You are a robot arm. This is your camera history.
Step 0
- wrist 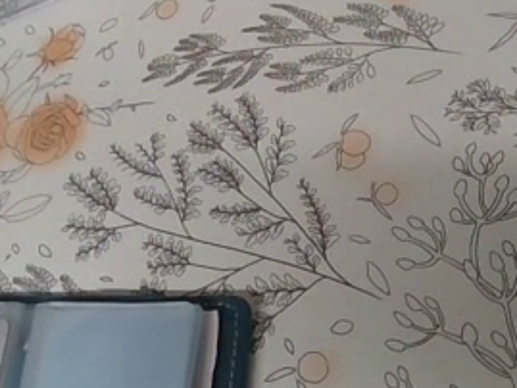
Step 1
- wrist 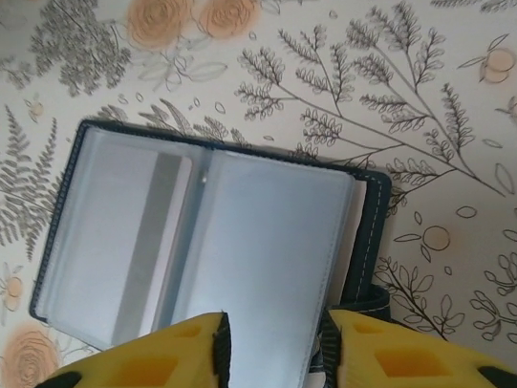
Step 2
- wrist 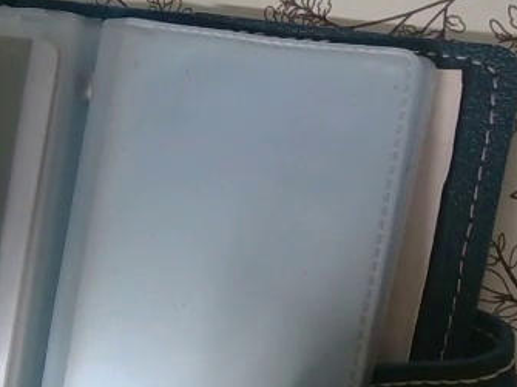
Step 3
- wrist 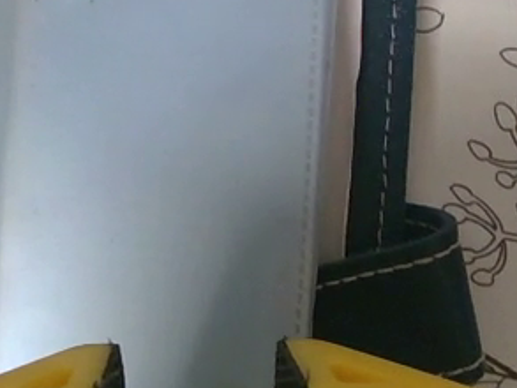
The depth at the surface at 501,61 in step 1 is 13cm.
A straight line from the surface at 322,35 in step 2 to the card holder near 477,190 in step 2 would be 4cm long.
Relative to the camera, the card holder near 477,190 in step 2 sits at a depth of 9cm.
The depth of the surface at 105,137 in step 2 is 11cm.
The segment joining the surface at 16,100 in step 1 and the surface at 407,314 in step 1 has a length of 24cm.
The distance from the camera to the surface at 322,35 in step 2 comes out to 11cm.
